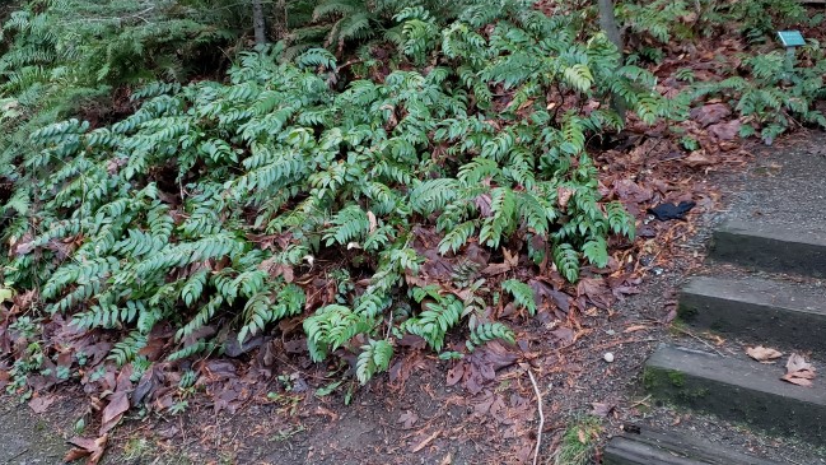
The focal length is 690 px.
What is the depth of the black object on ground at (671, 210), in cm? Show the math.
Endpoints: (647, 211), (695, 205)
True size ~ 31.0 cm
Size in pixels = sqrt((695 - 647)**2 + (211 - 205)**2) = 48 px
Distance from the camera = focal length * true size / size in pixels = 690 * 31.0 / 48 = 445.6 cm
